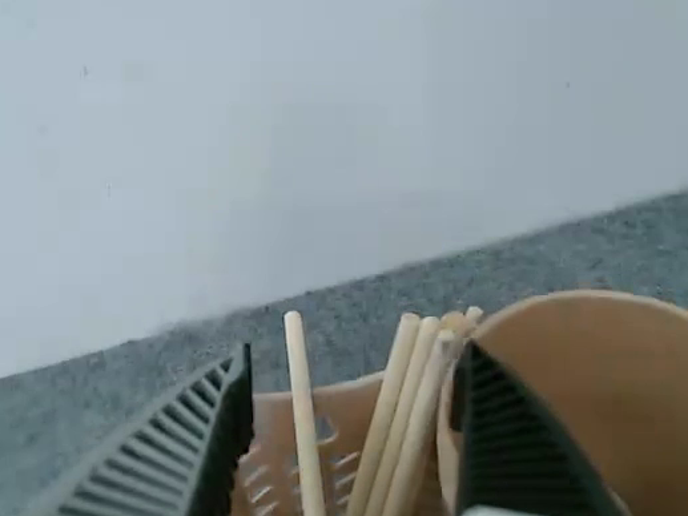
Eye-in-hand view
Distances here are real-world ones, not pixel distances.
Point (627,279) and point (671,285): distance? No need to be exact.
2 cm
Camera-to-point (675,287) range? No need to be exact.
32 cm
From the camera, how far is point (600,279)? No need to be exact.
32 cm
